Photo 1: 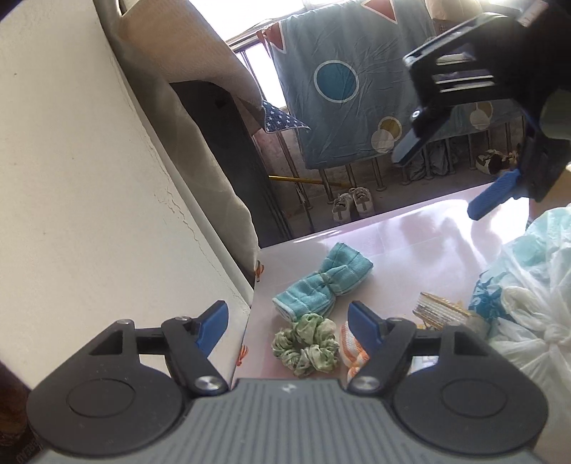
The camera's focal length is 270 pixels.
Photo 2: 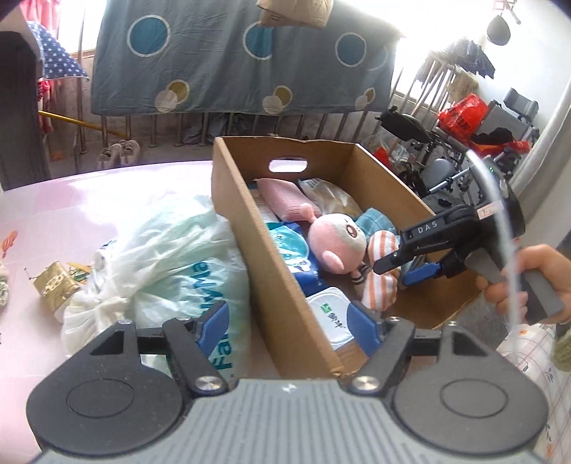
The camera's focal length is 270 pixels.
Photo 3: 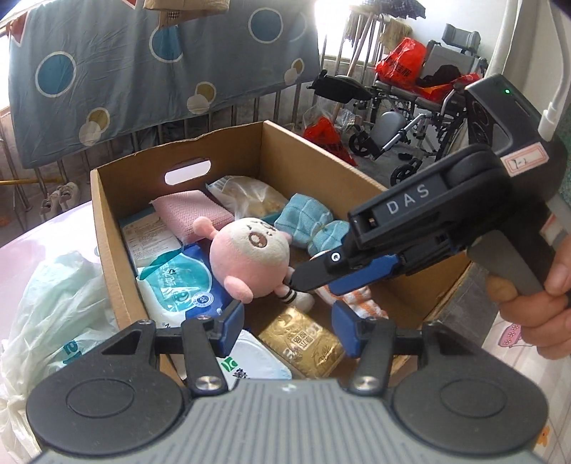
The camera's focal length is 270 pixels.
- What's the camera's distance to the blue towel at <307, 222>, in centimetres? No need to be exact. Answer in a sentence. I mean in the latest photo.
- The camera sees the blue towel at <307, 222> at a depth of 35 centimetres.
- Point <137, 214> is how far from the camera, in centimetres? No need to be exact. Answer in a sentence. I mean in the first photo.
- The range from the camera to point <137, 214> is 25 centimetres.
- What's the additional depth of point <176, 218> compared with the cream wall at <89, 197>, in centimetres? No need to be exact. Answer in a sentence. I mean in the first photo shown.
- Point <176, 218> sits deeper in the scene than the cream wall at <89, 197>, by 12 centimetres.
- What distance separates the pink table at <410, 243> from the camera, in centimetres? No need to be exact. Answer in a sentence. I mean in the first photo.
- The range from the camera to the pink table at <410, 243> is 39 centimetres.
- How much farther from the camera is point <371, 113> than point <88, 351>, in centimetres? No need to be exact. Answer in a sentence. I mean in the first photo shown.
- Along the optical axis, point <371, 113> is offset behind point <88, 351> by 110 centimetres.
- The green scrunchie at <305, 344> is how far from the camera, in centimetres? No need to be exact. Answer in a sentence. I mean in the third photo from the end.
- The range from the camera to the green scrunchie at <305, 344> is 31 centimetres.
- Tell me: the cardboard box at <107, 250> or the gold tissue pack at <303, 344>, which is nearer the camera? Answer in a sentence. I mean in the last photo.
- Of the cardboard box at <107, 250> and the gold tissue pack at <303, 344>, the lower depth value goes to the cardboard box.
